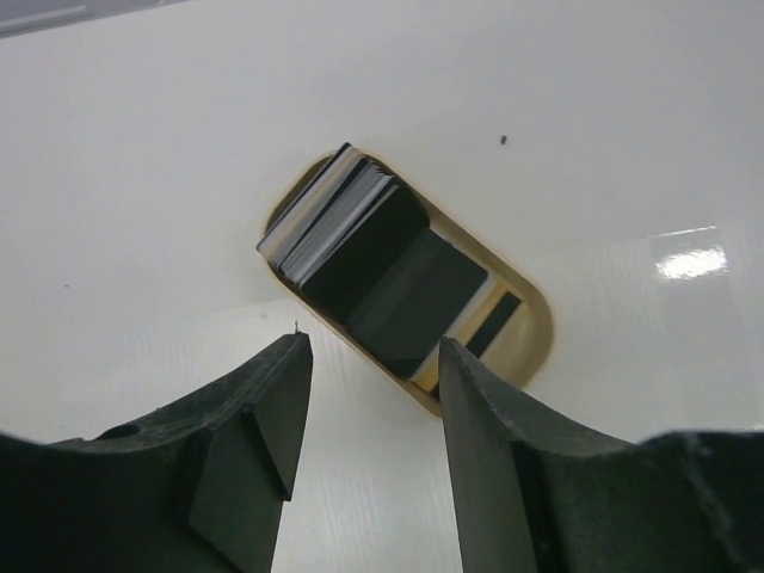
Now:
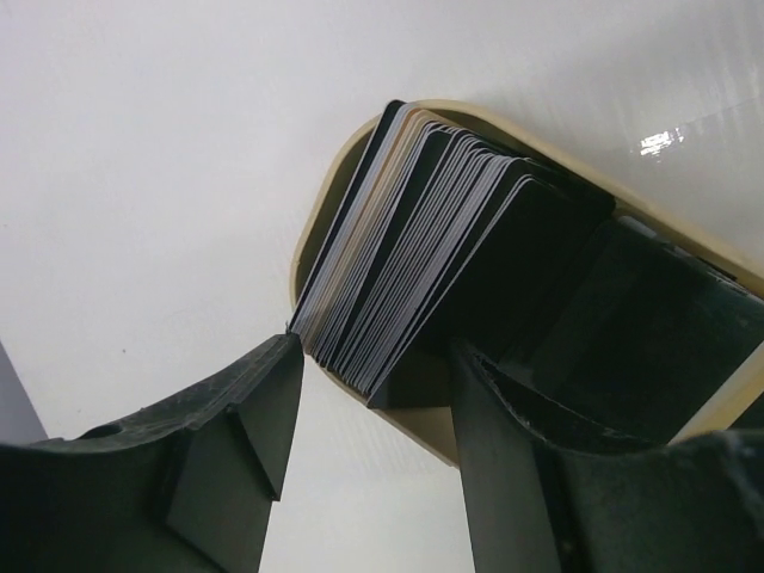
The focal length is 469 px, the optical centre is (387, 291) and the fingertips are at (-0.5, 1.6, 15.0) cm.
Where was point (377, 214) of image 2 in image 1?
[327, 190]
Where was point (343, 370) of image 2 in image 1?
[286, 270]
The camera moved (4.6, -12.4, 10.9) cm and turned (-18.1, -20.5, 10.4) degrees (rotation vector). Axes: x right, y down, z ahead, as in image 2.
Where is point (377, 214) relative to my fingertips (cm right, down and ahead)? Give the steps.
In image 1: (327, 190)
Lens distortion: small
With the camera's turn undone = (327, 190) rotated by (18.1, 20.5, -10.4) degrees = (466, 13)
Parallax in y = 13 - 214 = -201 px
Pixels from centre = 13 - 291 = -278 px
Depth = (focal length × move down - pixels from centre × move ahead) / parallax = (469 × (-12.4) - (-278) × 10.9) / (-201) = (-5815.6 - (-3030.2)) / (-201) = -2785.4 / (-201) = 13.9 cm
Right of the camera = (x - centre x) × depth / focal length = (377 - 387) × 13.9 / 469 = -0.3 cm
Down from the camera = (y - centre y) × depth / focal length = (214 - 291) × 13.9 / 469 = -2.3 cm
From the fingertips = (right, down, depth) - fingertips = (-0.3, -2.3, 13.9) - (-0.5, 1.6, 15.0) = (0.2, -3.9, -1.1) cm
Would closing now pinch that exact spot? no
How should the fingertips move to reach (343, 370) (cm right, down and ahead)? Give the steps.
In image 1: (286, 270)
Lens distortion: small
With the camera's turn undone = (286, 270) rotated by (18.1, 20.5, -10.4) degrees = (439, 119)
Parallax in y = 119 - 370 = -251 px
Pixels from centre = 119 - 291 = -172 px
Depth = (focal length × move down - pixels from centre × move ahead) / parallax = (469 × (-12.4) - (-172) × 10.9) / (-251) = (-5815.6 - (-1874.8)) / (-251) = -3940.8 / (-251) = 15.7 cm
Right of the camera = (x - centre x) × depth / focal length = (343 - 387) × 15.7 / 469 = -1.5 cm
Down from the camera = (y - centre y) × depth / focal length = (370 - 291) × 15.7 / 469 = 2.6 cm
From the fingertips = (right, down, depth) - fingertips = (-1.5, 2.6, 15.7) - (-0.5, 1.6, 15.0) = (-1.0, 1.0, 0.7) cm
Would closing now pinch that exact spot? maybe
